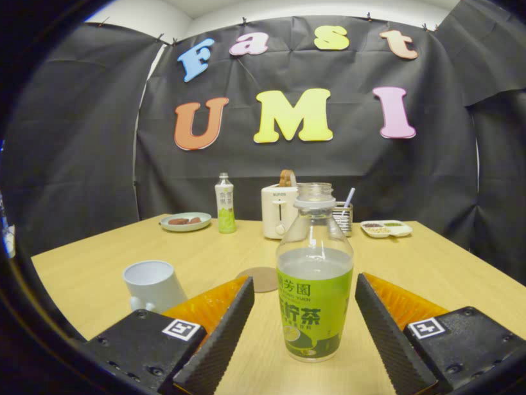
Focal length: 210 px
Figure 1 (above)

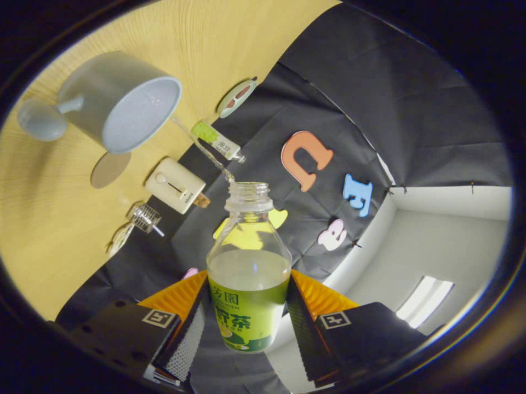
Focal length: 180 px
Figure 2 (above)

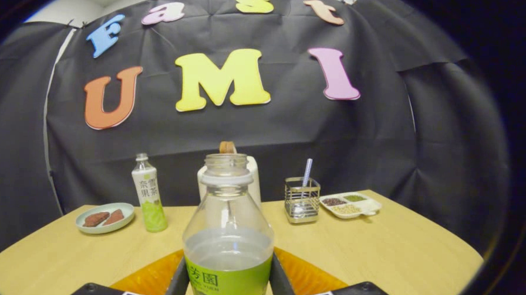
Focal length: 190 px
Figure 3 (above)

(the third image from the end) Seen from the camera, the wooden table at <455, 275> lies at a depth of 22.9cm.
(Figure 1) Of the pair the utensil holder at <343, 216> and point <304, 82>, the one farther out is point <304, 82>.
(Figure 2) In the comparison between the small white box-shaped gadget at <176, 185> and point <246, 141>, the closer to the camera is the small white box-shaped gadget at <176, 185>.
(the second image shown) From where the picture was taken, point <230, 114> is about 72.0cm away.
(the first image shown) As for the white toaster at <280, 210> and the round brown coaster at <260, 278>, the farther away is the white toaster.
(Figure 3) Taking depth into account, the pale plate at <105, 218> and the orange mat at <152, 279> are 53.0cm apart.
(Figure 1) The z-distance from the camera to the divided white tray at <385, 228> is 54.5cm.
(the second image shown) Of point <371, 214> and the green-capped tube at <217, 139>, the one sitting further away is point <371, 214>.
